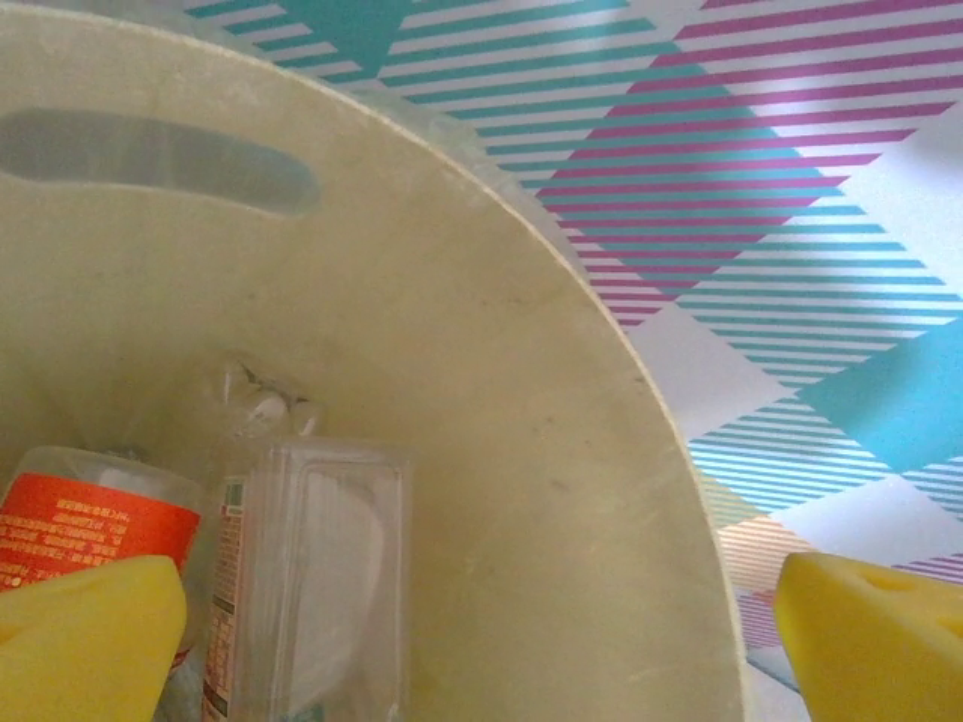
Q: what's the side-to-side gap from the fingers to the bin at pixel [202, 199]
Answer in mm.
A: 88 mm left
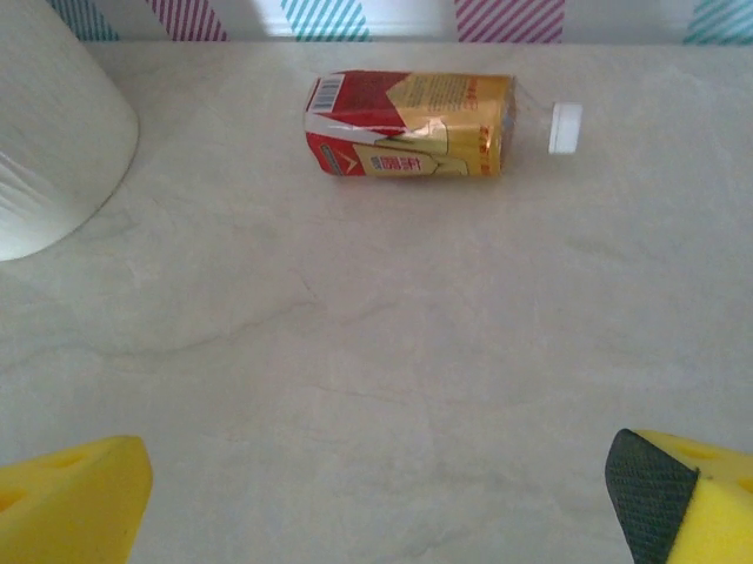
Q: what's the side-to-side gap from the fingers to the white cap
Answer in mm.
A: 117 mm right
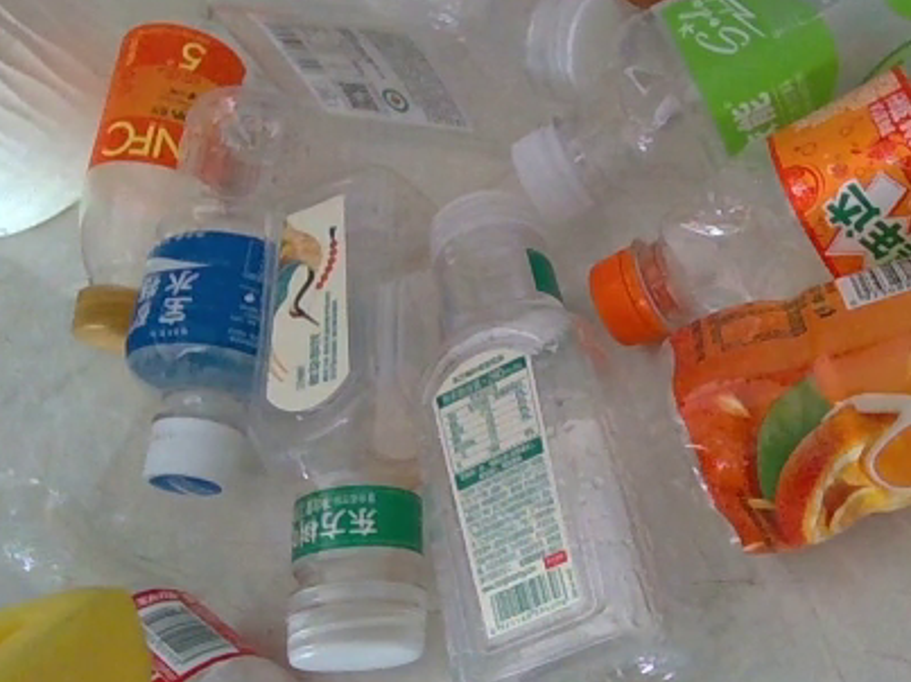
Q: what's the side-to-side gap from the fingers to the blue-labelled bottle at pixel [191, 348]
Answer in mm.
A: 136 mm left
